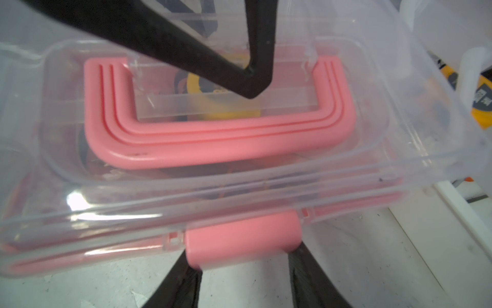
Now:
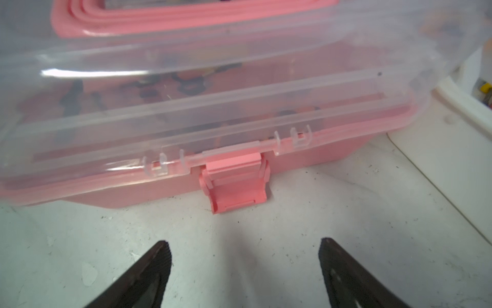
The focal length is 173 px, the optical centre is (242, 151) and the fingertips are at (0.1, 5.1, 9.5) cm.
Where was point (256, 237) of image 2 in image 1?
[251, 278]
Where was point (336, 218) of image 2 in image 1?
[322, 262]
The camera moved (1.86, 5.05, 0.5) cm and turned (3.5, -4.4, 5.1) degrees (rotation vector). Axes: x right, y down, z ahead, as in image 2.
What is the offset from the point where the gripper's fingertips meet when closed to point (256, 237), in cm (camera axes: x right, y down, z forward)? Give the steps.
In image 1: (251, 278)
Lens distortion: small
Corrected for the turn = (251, 278) rotated by (-3.5, 4.4, -5.1) degrees = (278, 294)
Parallax in y = 294 - 237 = 57 px
Pixels from centre = 294 - 151 = 143 px
Depth = (focal length × move down - pixels from centre × move ahead) / parallax = (173 × 5.05 - 143 × 0.5) / 57 = (873.65 - 71.5) / 57 = 802.15 / 57 = 14.1 cm
Right of the camera ≈ 1.1 cm
Down from the camera ≈ 6.5 cm
Offset = (right, down, depth) - fingertips = (1.1, 6.5, 14.1) - (0.1, 5.1, 9.5) = (1.0, 1.4, 4.6) cm
Would closing now pinch that exact spot? no
